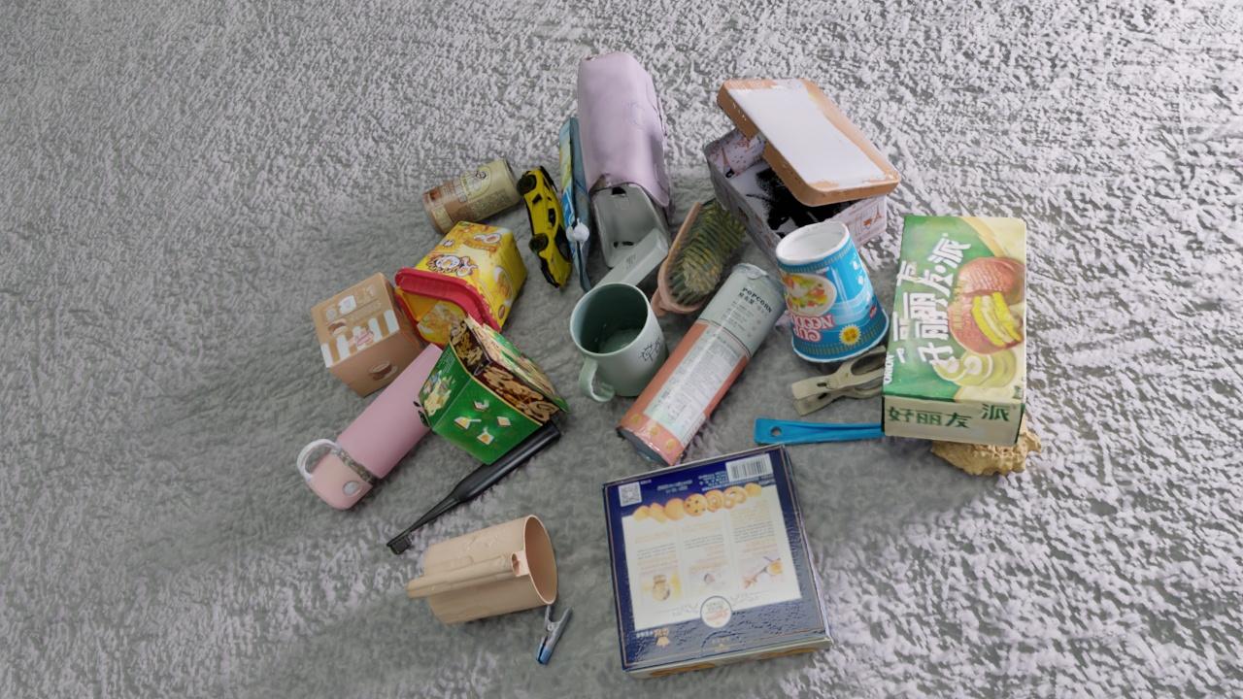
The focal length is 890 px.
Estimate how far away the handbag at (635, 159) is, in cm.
100.7
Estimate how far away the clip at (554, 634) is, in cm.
82.9
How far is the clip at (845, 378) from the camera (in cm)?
86.9
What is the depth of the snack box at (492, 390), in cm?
92.0
